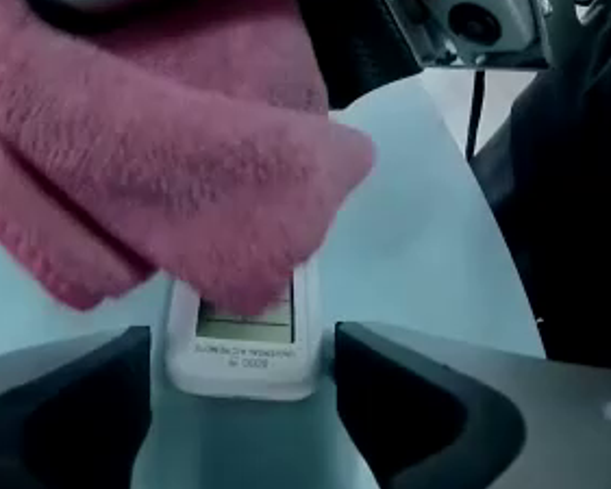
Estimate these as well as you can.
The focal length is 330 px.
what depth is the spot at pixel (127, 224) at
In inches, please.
2 inches
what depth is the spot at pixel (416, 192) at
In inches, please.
7 inches
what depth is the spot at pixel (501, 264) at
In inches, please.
6 inches
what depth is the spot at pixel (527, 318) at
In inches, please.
6 inches
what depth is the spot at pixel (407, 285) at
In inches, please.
6 inches
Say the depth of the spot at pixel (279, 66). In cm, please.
6 centimeters
